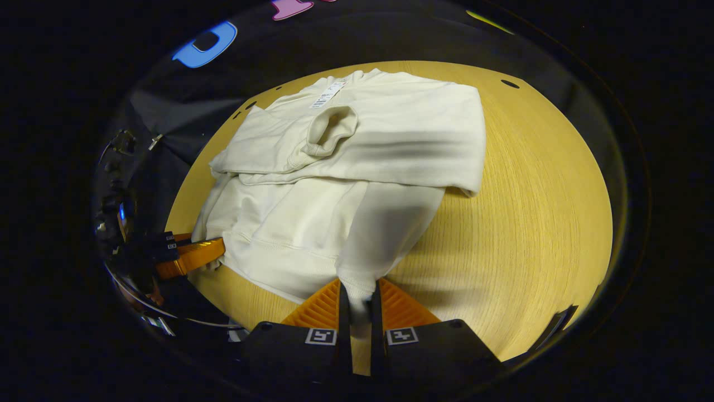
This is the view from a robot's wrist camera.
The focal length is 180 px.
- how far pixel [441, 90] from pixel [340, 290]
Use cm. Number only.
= 32.6
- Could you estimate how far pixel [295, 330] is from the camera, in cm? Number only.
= 6.0
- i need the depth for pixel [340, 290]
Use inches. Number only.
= 4.6
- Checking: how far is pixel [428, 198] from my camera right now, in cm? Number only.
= 15.0
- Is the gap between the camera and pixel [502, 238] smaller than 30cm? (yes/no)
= yes
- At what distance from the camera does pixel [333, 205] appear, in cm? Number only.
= 18.1
